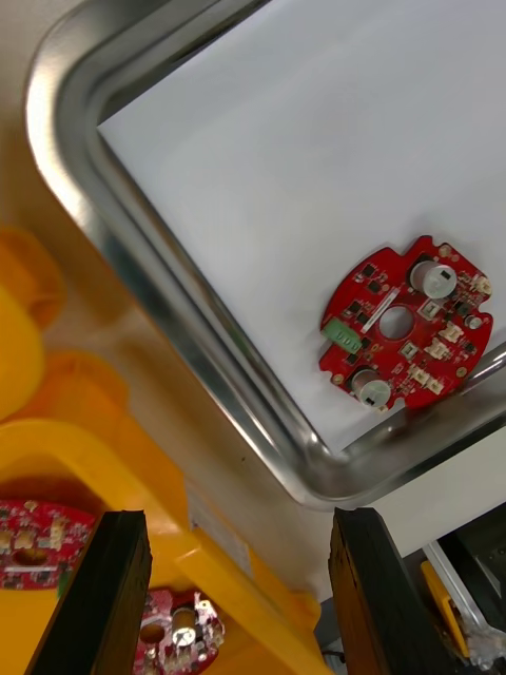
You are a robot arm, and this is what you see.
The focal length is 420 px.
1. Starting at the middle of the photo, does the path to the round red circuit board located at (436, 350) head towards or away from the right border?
towards
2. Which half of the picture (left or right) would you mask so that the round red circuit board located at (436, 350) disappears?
right
